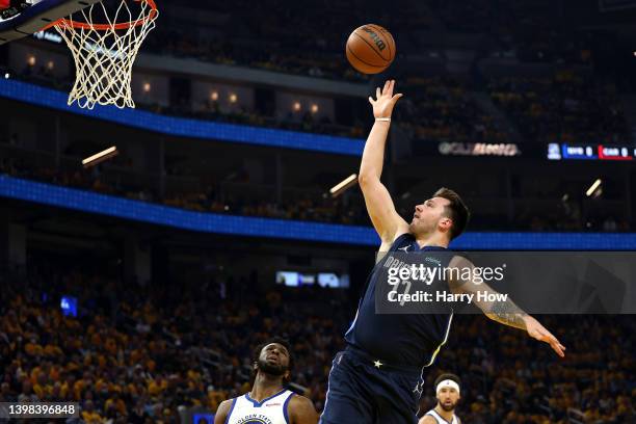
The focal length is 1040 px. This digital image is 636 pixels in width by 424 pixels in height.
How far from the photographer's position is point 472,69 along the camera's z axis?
44125 mm

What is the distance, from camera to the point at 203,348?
86.3ft

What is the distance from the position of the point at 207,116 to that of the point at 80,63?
20296 millimetres

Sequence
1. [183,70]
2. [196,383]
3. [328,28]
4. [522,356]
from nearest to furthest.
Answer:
[196,383] < [522,356] < [183,70] < [328,28]

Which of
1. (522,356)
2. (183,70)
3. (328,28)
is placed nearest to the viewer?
(522,356)

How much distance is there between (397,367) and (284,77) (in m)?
33.2

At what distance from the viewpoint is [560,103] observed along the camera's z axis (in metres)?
39.7

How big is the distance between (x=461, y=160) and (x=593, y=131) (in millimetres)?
5578

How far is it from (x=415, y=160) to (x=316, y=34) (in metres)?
8.90

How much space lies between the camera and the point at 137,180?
34.2 metres

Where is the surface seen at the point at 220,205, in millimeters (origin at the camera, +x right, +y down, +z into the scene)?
(-3078, -214, 33062)

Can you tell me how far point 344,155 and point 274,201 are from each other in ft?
9.73

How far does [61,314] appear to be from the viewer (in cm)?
2447

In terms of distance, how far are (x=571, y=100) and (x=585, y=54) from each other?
14.8 ft

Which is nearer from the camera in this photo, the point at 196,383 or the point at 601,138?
the point at 196,383

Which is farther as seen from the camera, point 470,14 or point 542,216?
point 470,14

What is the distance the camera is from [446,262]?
5.45 meters

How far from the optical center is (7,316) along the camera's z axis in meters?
22.1

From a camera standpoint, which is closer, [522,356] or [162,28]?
[522,356]

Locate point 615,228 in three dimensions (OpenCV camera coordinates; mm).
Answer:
(10135, 548, 35531)

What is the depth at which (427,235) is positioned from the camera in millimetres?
5641

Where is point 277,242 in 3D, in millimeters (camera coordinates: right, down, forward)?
(-1351, 1035, 35250)

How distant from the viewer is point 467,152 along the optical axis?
116ft
